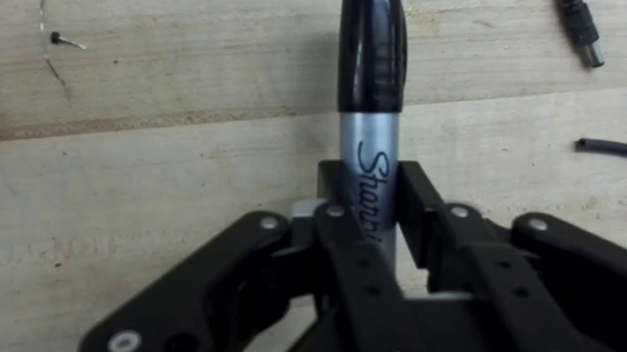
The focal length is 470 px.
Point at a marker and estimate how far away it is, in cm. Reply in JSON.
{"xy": [373, 18], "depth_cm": 15.5}
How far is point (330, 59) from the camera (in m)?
0.205
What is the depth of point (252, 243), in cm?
11.0
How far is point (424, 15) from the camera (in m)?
0.207
